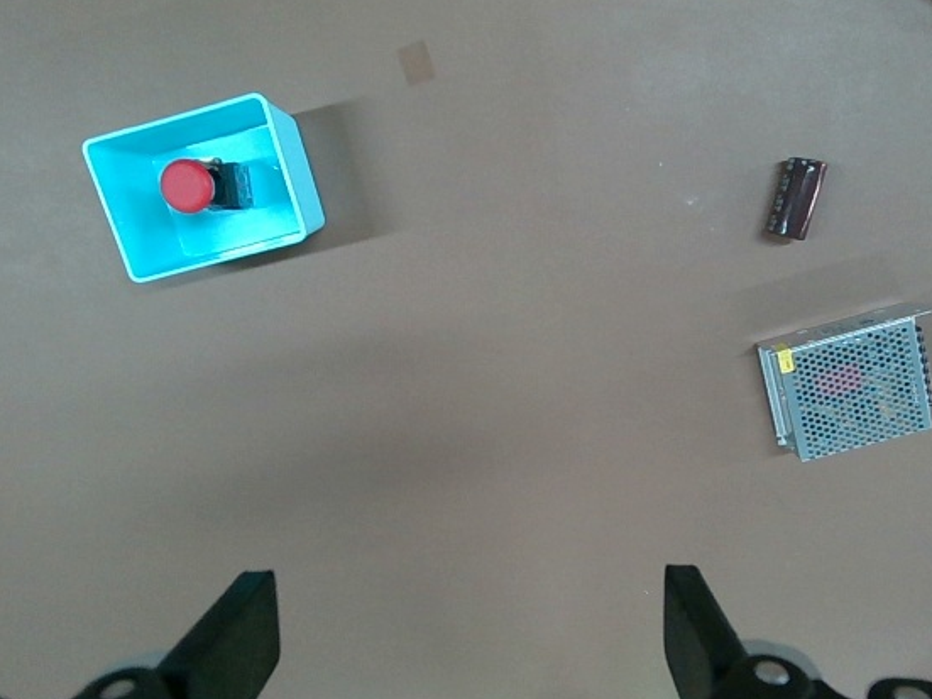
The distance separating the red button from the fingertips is 417 millimetres.
